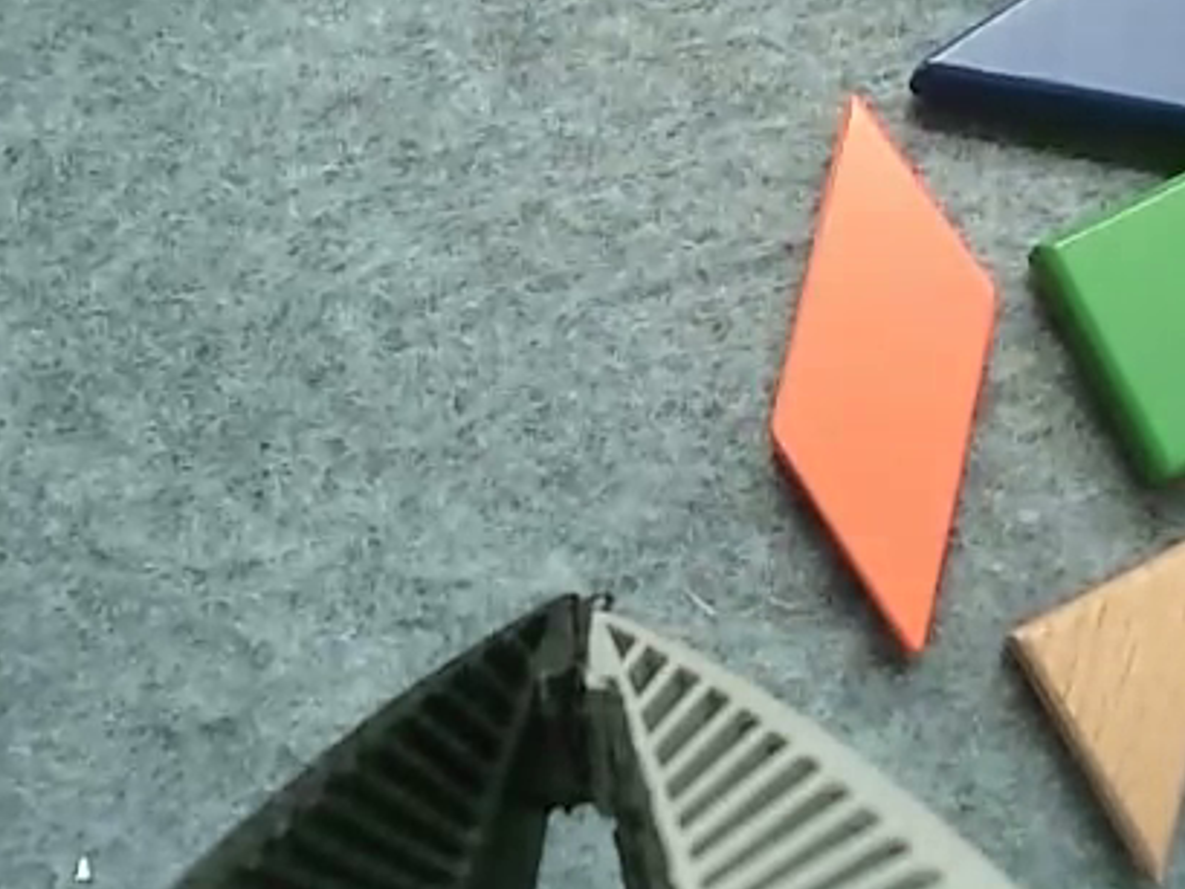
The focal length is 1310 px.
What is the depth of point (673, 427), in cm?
18.1
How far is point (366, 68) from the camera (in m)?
0.194
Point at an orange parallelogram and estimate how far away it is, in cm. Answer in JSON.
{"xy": [885, 366], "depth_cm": 17.1}
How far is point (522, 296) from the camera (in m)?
0.186
